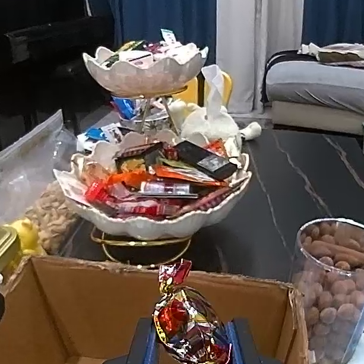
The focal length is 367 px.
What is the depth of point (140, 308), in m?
0.315
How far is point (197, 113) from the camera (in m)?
0.824
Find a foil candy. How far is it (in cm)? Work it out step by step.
Location: (196, 338)
Edges: (165, 348), (218, 319)
Span in pixels = √((218 - 165)² + (348 - 319)²) = 60 px
Real span ≈ 1.9 cm
Distance from the camera = focal length · real span / span in pixels = 367 · 1.9 / 60 = 11.6 cm
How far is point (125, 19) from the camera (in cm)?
225.7
